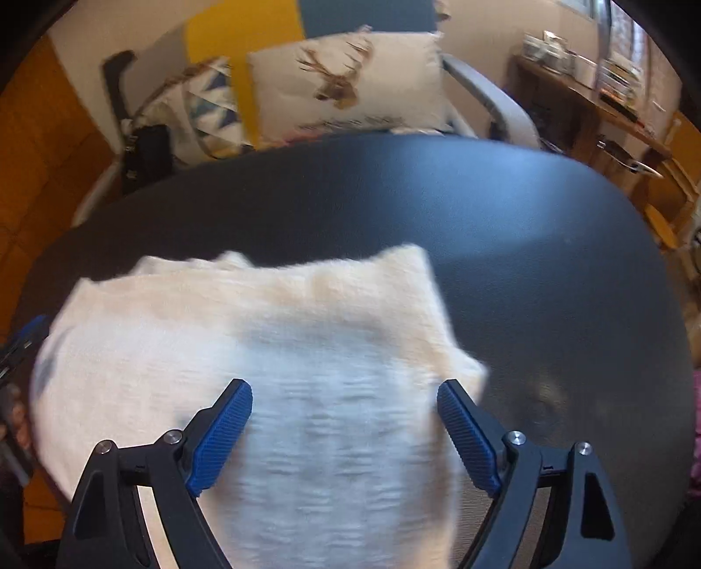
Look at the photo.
point <266, 90> depth value	53.2 cm
true distance point <233, 497> to point <266, 90>	80.6 cm
farther target (point <233, 497>, point <336, 99>)	point <336, 99>
point <409, 516> to point <336, 99> dist	75.7 cm
farther item, point <408, 113> vs point <414, 253>	point <408, 113>
closer one (point <409, 516>, point <337, 117>)	point <409, 516>
